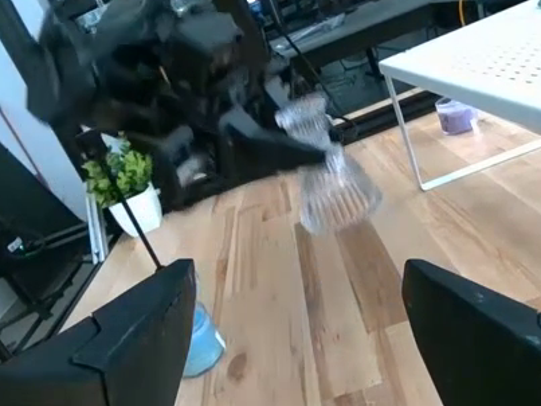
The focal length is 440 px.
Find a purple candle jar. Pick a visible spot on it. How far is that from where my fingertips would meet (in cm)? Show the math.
Where the fingertips would meet: pixel (308, 275), depth ≈ 10.9 cm
Purple candle jar: pixel (453, 125), depth ≈ 61.8 cm
Forward = object depth - fingertip depth = 61.8 - 10.9 = 50.9 cm
Right of the fingertips ≈ 25.5 cm
Down from the fingertips ≈ -12.5 cm
Straight-line distance = √(forward² + right² + down²) = √(50.9² + 25.5² + (-12.5)²) = 58.3 cm
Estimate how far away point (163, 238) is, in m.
0.694
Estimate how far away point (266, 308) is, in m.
0.420
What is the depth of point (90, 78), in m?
0.315
